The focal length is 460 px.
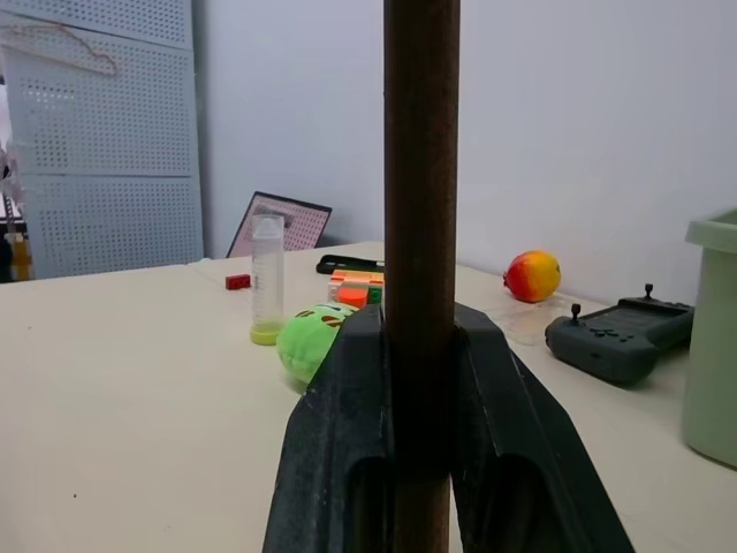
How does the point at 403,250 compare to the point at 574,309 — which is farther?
the point at 574,309

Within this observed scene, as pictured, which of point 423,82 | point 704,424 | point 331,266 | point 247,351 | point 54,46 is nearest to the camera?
point 423,82

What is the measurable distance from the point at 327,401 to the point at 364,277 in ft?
1.690

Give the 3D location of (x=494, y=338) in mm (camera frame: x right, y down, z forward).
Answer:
(22, 10, 75)

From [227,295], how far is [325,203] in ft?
1.696

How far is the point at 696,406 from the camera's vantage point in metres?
0.311

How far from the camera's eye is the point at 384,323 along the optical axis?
0.263ft

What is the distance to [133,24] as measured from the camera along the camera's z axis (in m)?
1.346

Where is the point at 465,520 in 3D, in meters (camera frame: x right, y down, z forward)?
(0.015, 0.036, 0.067)

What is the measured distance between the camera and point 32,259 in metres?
1.368

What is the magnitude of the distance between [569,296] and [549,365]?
0.794ft

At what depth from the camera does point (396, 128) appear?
71 millimetres

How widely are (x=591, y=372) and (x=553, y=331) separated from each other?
0.171ft

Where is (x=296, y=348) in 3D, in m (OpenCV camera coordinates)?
(-0.053, 0.056, 0.352)

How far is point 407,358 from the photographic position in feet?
0.253

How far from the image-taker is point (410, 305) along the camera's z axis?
2.97 inches

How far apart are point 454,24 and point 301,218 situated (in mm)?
1025

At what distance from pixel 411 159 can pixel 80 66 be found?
1.604 metres

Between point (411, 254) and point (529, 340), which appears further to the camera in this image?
point (529, 340)

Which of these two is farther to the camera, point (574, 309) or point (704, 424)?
point (574, 309)

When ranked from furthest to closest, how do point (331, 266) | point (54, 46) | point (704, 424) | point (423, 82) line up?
point (54, 46) > point (331, 266) > point (704, 424) > point (423, 82)

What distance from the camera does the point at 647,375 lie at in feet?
1.327

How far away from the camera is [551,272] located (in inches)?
23.63
